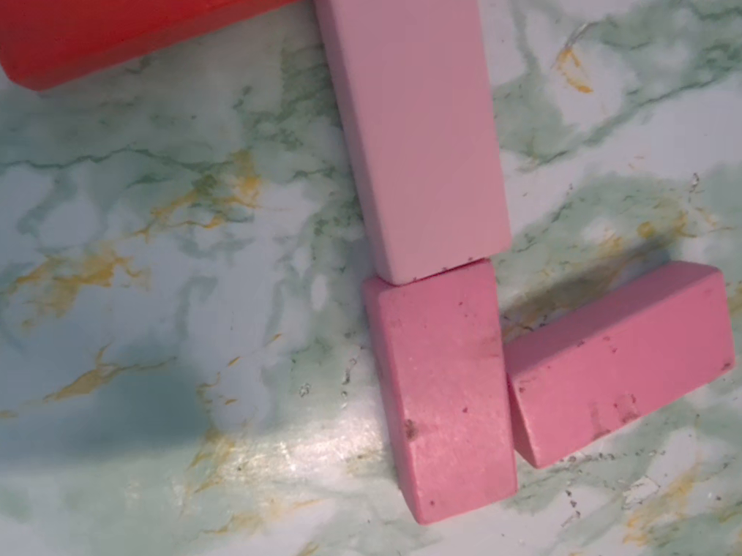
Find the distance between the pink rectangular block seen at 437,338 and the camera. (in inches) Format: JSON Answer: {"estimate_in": 4.6}
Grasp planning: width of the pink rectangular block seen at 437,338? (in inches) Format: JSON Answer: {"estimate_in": 1.2}
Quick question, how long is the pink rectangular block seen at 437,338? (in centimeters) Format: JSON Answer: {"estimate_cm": 6.1}
